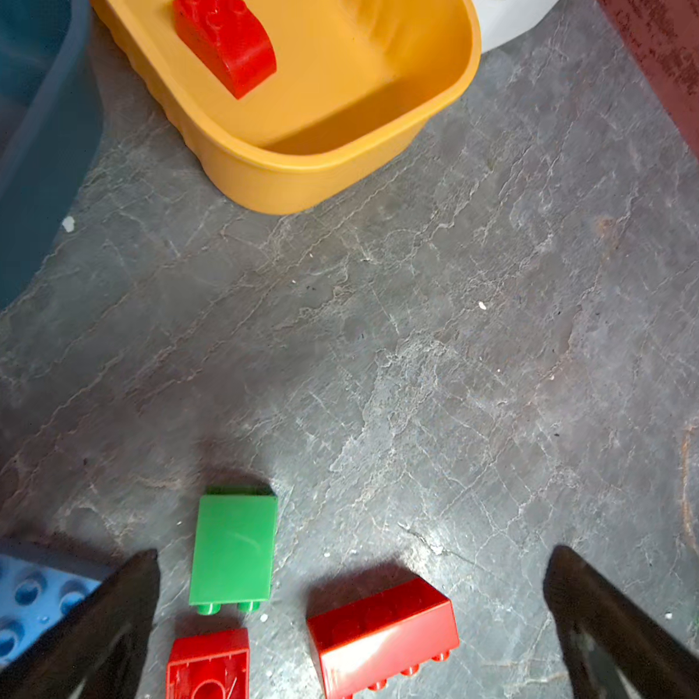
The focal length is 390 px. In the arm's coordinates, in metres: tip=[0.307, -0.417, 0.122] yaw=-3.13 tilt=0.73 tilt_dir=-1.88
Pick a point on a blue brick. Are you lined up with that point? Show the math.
Blue brick: pixel (20, 586)
Going straight down, the gripper lands at: (287, 505)
Gap right in the picture ≈ -0.102 m
Gap up in the picture ≈ -0.020 m
Picture right, in the arm's axes = (cos(yaw), sin(yaw)) = (cos(-3.13), sin(-3.13)) = (-1.000, -0.012)
Picture up, in the arm's axes = (-sin(yaw), cos(yaw)) = (0.012, -1.000)
Move = gap right * picture right + gap up * picture up = -0.102 * (-1.000, -0.012) + (-0.020) * (0.012, -1.000) = (0.102, 0.021) m
New position = tip + move = (0.307, -0.417) + (0.102, 0.021) = (0.409, -0.396) m
Distance to move = sqrt(0.102^2 + 0.021^2) = 0.104 m
Lined up (within 0.02 m)? 0.104 >= 0.02, so no
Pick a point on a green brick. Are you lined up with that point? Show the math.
Green brick: pixel (237, 520)
Going straight down, the gripper lands at: (287, 505)
Gap right in the picture ≈ -0.025 m
Gap up in the picture ≈ 0.000 m
Picture right, in the arm's axes = (cos(yaw), sin(yaw)) = (cos(-3.13), sin(-3.13)) = (-1.000, -0.012)
Picture up, in the arm's axes = (-sin(yaw), cos(yaw)) = (0.012, -1.000)
Move = gap right * picture right + gap up * picture up = -0.025 * (-1.000, -0.012) + 0.000 * (0.012, -1.000) = (0.025, 0.000) m
New position = tip + move = (0.307, -0.417) + (0.025, 0.000) = (0.332, -0.417) m
Distance to move = sqrt(0.025^2 + 0.000^2) = 0.025 m
Lined up (within 0.02 m)? 0.025 >= 0.02, so no
